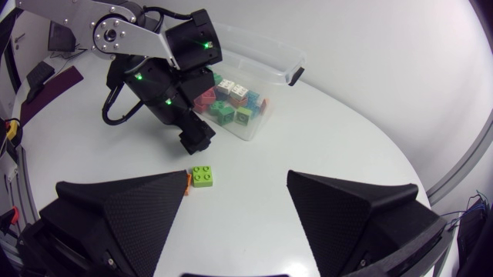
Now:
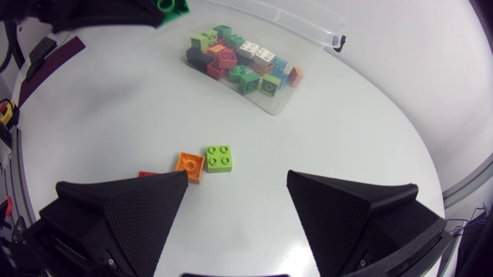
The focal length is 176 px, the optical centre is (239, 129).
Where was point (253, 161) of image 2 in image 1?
[231, 178]
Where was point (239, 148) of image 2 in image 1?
[219, 168]
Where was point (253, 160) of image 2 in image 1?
[231, 177]
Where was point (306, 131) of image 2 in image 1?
[276, 152]
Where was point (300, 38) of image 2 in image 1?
[261, 79]
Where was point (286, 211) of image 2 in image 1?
[260, 217]
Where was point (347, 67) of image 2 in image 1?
[318, 92]
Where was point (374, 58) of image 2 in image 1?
[344, 80]
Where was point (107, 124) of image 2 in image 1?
[109, 149]
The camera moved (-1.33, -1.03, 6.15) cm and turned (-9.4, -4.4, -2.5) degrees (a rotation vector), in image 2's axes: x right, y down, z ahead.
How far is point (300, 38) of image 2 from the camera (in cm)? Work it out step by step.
Same point in image 1: (261, 79)
Lens distortion: too large to triangulate
Depth by eye ≈ 16.9 cm
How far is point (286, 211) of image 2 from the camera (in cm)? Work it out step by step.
Same point in image 1: (260, 217)
Lens distortion: too large to triangulate
Depth by eye ≈ 21.0 cm
